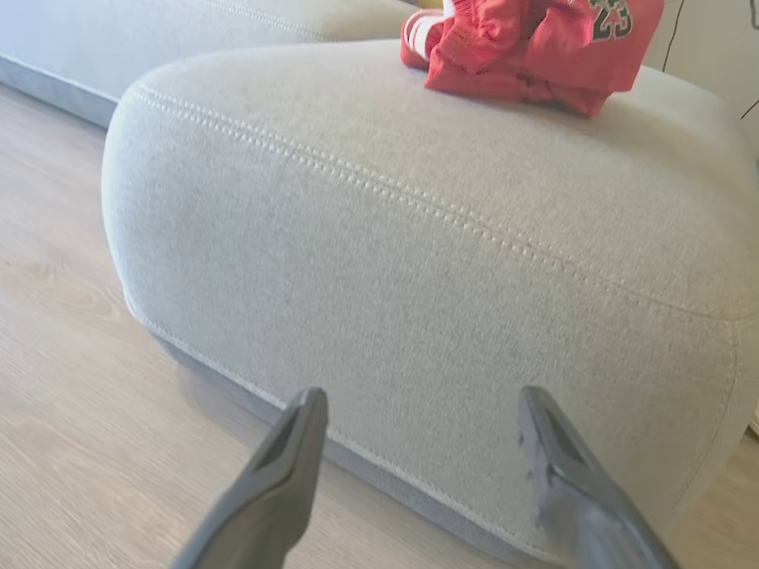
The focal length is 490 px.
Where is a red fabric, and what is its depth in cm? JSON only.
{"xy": [534, 51], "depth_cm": 37.6}
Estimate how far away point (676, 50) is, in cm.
136.2
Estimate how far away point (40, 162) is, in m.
0.911
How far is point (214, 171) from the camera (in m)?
0.360
